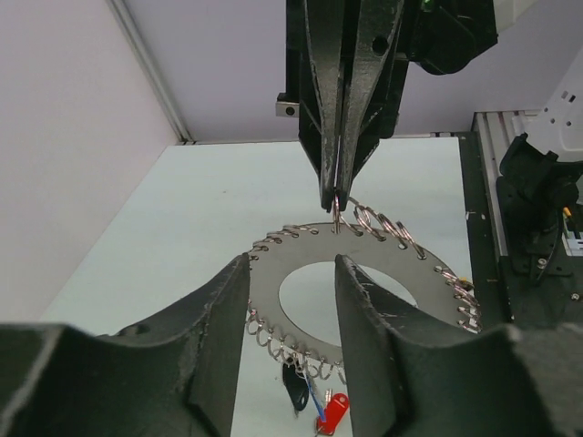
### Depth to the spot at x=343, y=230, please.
17.8 centimetres

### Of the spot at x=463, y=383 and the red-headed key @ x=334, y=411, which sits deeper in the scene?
The red-headed key @ x=334, y=411

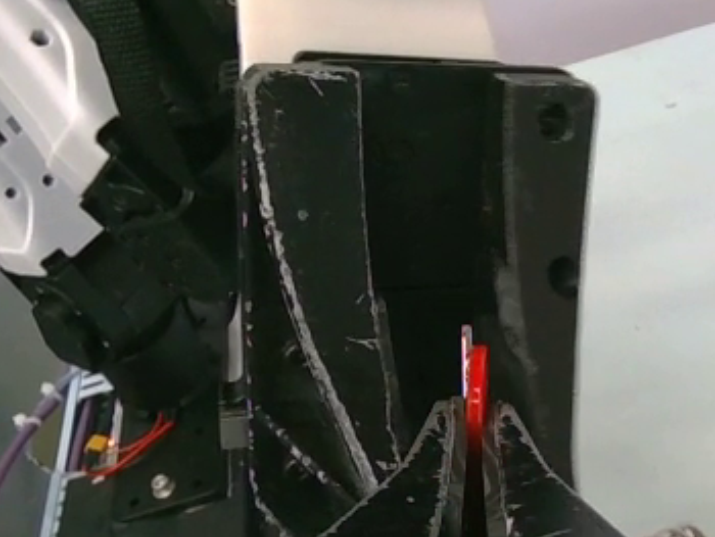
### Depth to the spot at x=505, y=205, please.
16.3 centimetres

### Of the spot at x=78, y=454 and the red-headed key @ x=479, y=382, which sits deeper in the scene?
The spot at x=78, y=454

